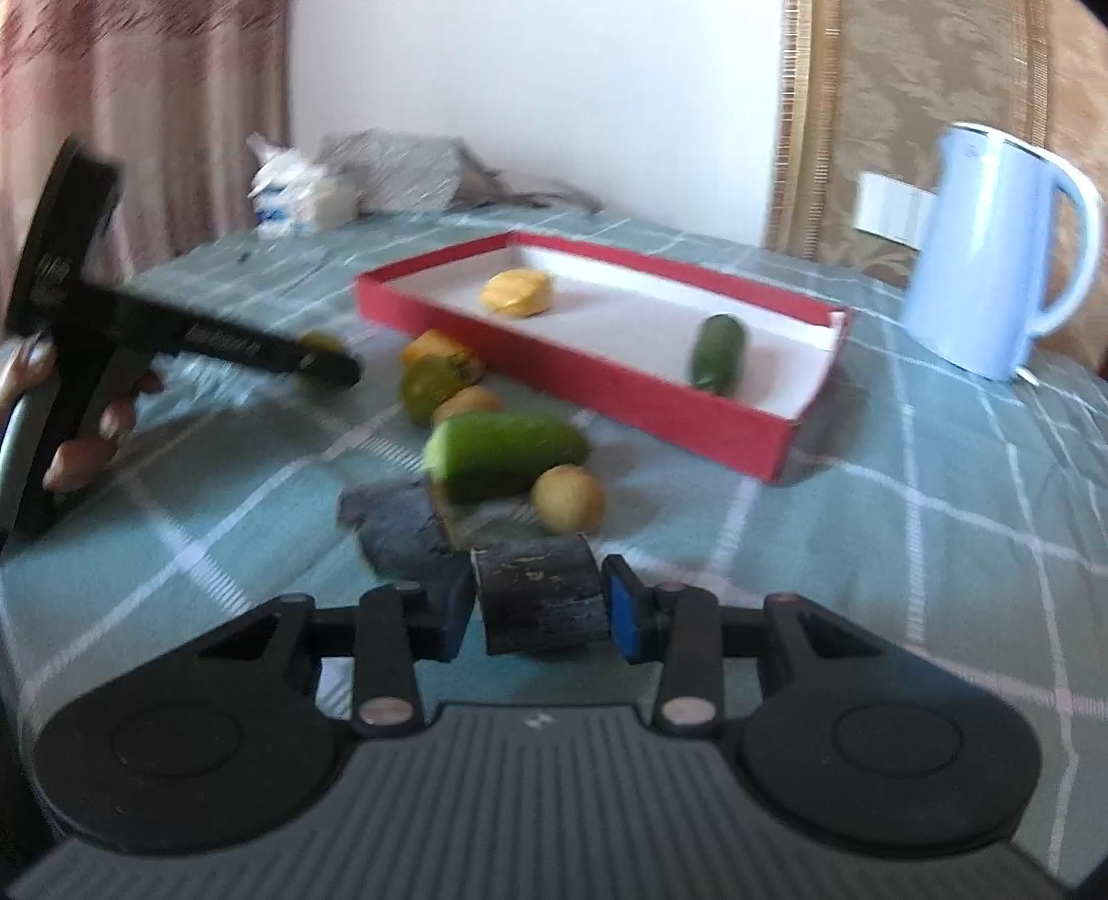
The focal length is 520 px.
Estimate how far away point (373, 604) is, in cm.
8.6
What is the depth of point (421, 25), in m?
0.823
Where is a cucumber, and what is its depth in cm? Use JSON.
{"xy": [478, 454], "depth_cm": 19.4}
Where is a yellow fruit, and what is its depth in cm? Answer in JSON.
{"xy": [517, 292], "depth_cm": 35.6}
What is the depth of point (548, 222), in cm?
65.1
